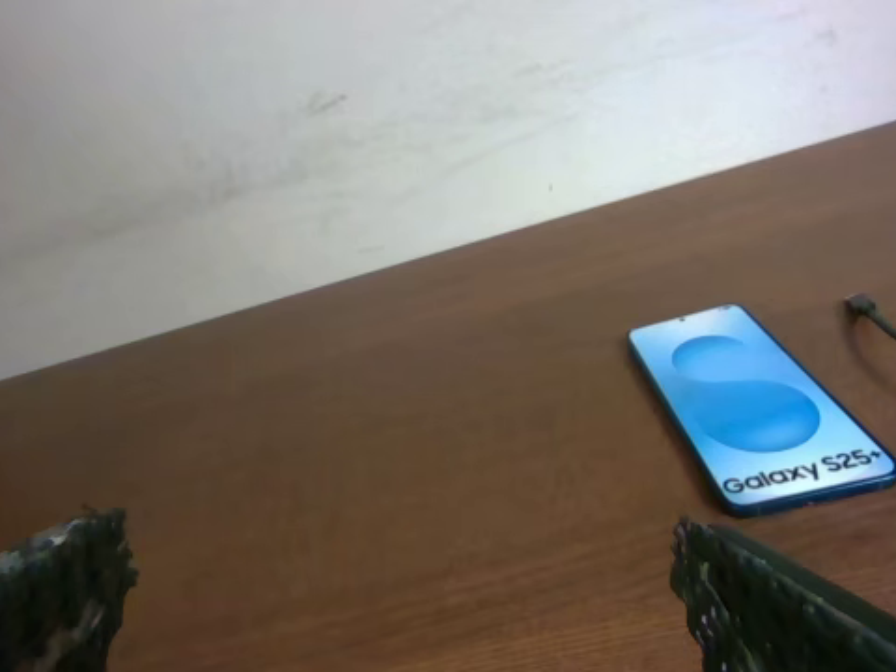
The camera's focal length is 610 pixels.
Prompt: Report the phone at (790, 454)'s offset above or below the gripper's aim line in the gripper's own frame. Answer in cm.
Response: down 10.3

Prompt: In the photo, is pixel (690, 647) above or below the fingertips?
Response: Below.

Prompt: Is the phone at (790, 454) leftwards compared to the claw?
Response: Nope.

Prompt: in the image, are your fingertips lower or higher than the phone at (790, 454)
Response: Lower.

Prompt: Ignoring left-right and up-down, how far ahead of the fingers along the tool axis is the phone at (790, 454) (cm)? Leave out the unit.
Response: 16.1

